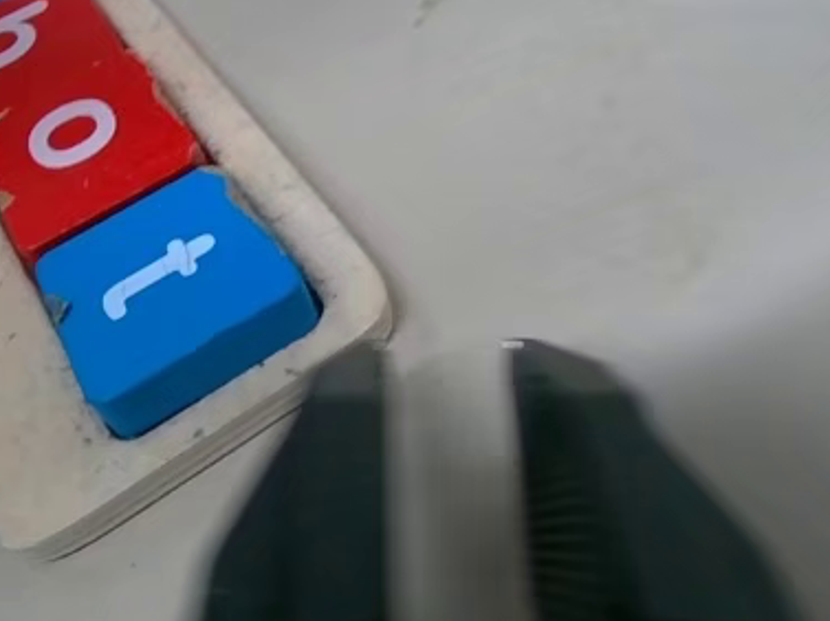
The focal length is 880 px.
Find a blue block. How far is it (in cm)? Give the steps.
Position in the image: (175, 296)
Opposite edges: (72, 356), (271, 238)
Apparent size = √((271 - 72)² + (356 - 238)²) = 231 px
True size ≈ 3.0 cm
Depth = focal length · true size / apparent size = 880 · 3.0 / 231 = 11.4 cm
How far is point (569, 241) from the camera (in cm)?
11.9
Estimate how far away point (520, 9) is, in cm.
14.5
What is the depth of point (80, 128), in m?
0.133
